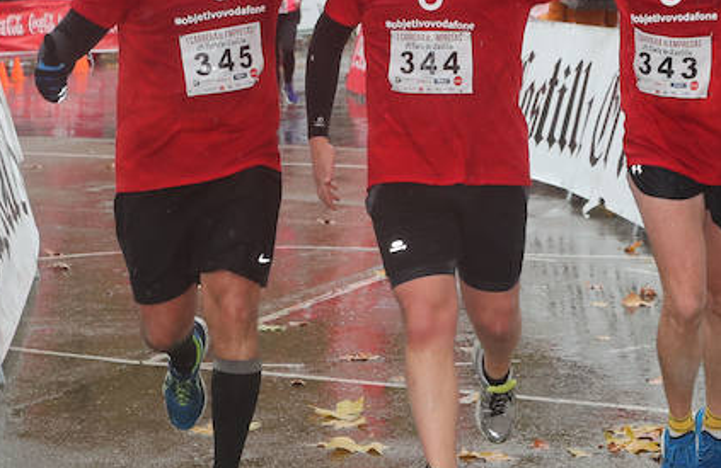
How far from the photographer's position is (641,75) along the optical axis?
19.2 ft

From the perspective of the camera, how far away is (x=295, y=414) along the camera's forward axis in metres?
7.21

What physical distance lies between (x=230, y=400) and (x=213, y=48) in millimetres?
1078

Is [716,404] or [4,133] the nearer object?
[716,404]

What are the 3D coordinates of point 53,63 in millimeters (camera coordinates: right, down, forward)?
(-937, -522, 5662)

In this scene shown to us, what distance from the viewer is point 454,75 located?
5.61m

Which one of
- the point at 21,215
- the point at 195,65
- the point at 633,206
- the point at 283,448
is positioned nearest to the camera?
the point at 195,65

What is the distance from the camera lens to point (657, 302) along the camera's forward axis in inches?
387

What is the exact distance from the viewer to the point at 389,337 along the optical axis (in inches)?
346

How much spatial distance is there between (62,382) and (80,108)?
1505cm

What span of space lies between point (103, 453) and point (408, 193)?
171cm

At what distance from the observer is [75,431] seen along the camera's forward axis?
275 inches

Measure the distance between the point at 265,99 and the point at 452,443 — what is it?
1211 mm

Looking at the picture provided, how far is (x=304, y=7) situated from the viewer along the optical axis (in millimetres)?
34085

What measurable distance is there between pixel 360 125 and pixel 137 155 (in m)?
14.2

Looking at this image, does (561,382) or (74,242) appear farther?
(74,242)

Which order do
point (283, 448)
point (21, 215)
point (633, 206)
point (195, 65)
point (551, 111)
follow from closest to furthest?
point (195, 65)
point (283, 448)
point (21, 215)
point (633, 206)
point (551, 111)

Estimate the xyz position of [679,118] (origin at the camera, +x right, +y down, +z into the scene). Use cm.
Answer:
(101, -37, 578)

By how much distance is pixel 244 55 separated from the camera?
5.65m

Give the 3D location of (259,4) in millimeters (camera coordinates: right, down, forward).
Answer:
(-310, -709, 5663)

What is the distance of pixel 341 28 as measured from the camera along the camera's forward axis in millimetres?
5856

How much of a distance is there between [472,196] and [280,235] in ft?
21.0

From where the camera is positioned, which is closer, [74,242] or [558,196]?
[74,242]
